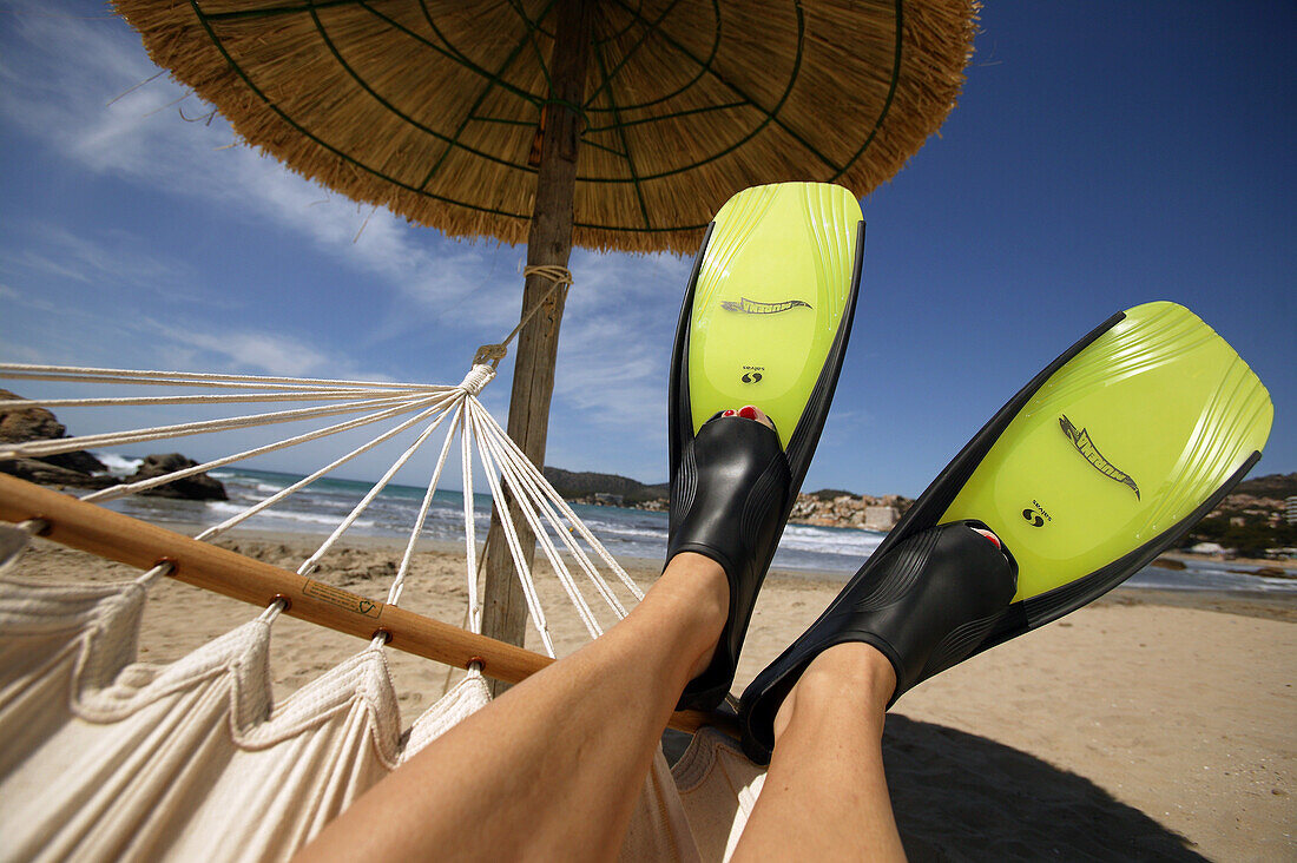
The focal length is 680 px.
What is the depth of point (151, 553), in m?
0.33
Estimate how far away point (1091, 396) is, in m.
0.60
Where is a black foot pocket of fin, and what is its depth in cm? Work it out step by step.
Pixel: (729, 528)
Endpoints: (716, 705), (737, 416)
Span in the image = √((737 − 716)² + (705 − 416)²) = 290 px
Actual span ≈ 21.8 cm
Depth = focal length × actual span ÷ span in the image = 680 × 21.8 ÷ 290 = 51.1 cm
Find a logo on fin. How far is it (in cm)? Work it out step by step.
Pixel: (762, 307)
Endpoints: (722, 307), (809, 305)
Span in the image = √((809 − 722)² + (307 − 305)²) = 87 px
Actual span ≈ 8.4 cm
Depth = focal length × actual span ÷ span in the image = 680 × 8.4 ÷ 87 = 65.7 cm
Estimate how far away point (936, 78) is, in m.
0.70
